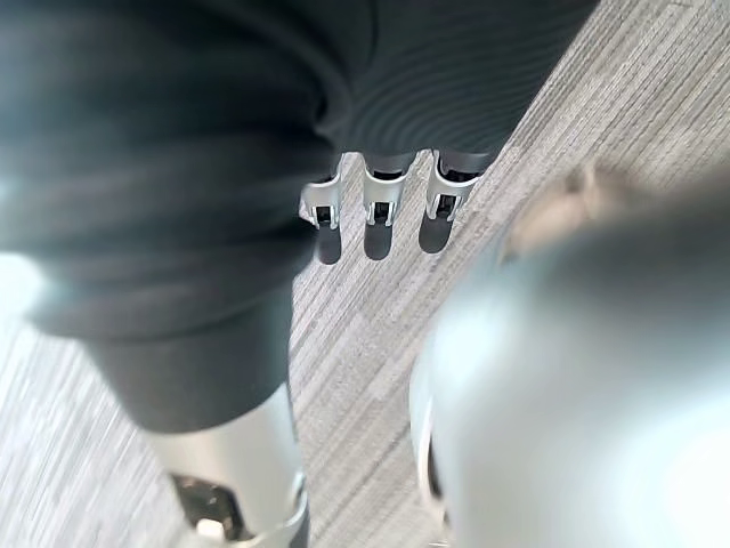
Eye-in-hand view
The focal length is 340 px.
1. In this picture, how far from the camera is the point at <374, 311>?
65.9 cm from the camera.
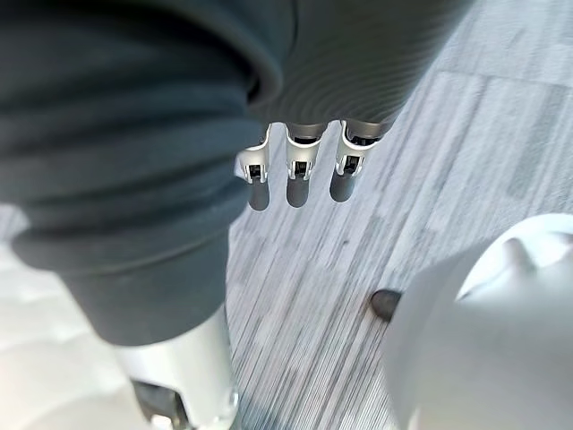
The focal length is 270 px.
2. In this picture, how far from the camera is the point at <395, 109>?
8.8 cm from the camera.
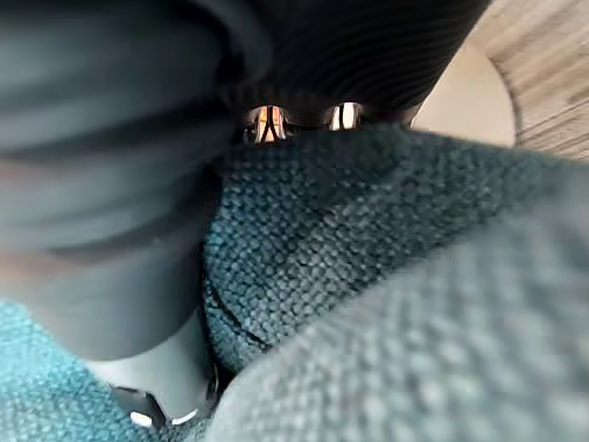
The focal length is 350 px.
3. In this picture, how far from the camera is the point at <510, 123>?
59.8 cm from the camera.
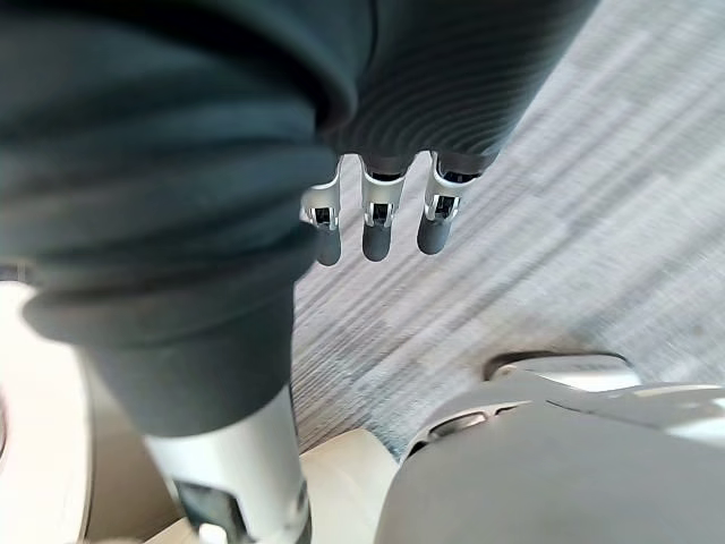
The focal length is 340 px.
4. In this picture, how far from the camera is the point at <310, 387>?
65.7 cm from the camera.
